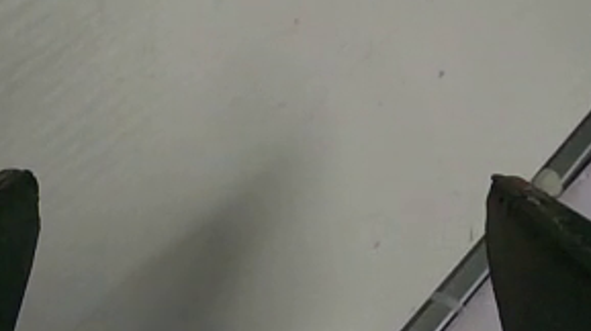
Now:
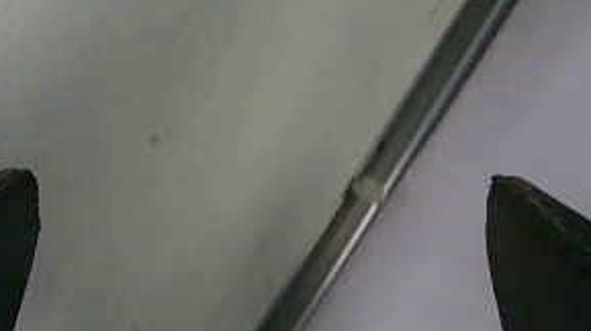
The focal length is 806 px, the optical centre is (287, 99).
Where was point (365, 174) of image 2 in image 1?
[554, 164]
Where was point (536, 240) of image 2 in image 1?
on the gripper
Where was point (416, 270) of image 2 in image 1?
hidden
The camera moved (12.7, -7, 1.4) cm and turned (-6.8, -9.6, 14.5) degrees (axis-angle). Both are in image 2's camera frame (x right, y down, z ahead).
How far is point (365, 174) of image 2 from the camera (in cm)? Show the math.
Match in image 1: (554, 164)
Lens distortion: small
With the camera's turn undone = (554, 164) rotated by (6.8, 9.6, -14.5) degrees = (710, -22)
Parallax in x = 710 − 365 = 345 px
Pixels from centre = 710 − 287 = 423 px
Depth = (focal length × move right − pixels from centre × move ahead) ÷ parallax = (806 × 12.7 − 423 × 1.4) ÷ 345 = (10236.2 − 592.2) ÷ 345 = 9644 ÷ 345 = 28.0 cm
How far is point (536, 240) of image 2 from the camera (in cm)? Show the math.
Match in image 1: it moves with the camera, so can't triangulate
Estimated depth ≈ 11.8 cm
